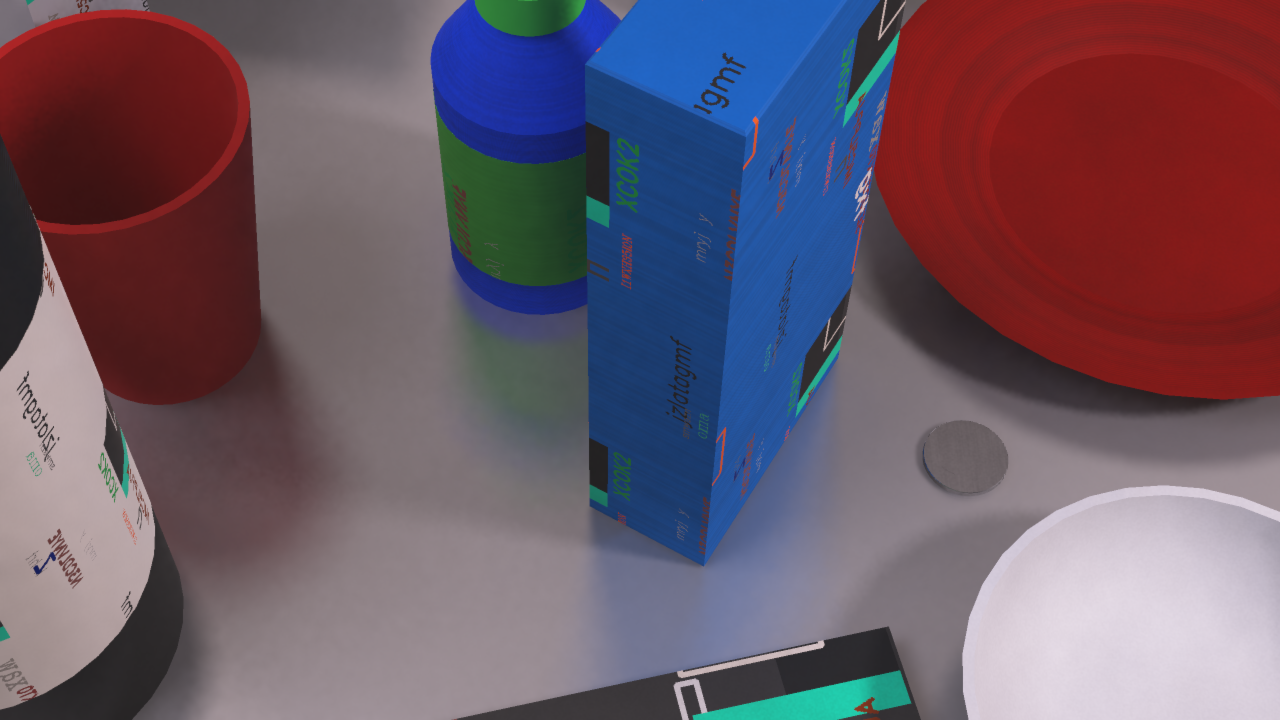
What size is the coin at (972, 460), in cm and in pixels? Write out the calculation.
True span ≈ 2.5 cm
Edges: (924, 444), (1006, 471)
Span in the image = √((1006 - 924)² + (471 - 444)²) = 86 px
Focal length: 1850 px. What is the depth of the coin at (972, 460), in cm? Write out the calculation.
Distance from the camera = focal length × true span / span in the image = 1850 × 2.5 / 86 = 53.8 cm
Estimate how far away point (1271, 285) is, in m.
0.575
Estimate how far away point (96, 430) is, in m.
0.422
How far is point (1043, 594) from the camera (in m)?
0.502
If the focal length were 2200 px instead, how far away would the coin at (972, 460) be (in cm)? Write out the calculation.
Distance from the camera = focal length × true span / span in the image = 2200 × 2.5 / 86 = 64.0 cm
